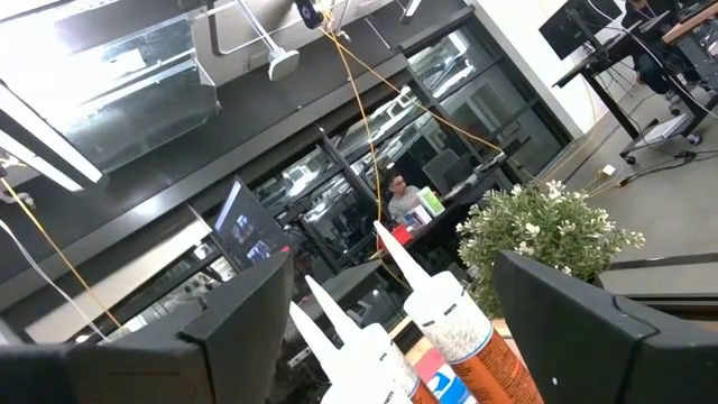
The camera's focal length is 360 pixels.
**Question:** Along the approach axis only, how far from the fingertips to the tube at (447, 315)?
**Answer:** Around 13.7 cm to go.

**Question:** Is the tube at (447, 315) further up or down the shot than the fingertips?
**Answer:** The tube at (447, 315) is further down in the shot.

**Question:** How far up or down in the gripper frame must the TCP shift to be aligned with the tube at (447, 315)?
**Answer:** Jog 12.4 cm down.

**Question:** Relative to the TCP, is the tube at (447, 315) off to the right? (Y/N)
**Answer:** Y

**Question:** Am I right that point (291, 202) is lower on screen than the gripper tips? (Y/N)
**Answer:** N.

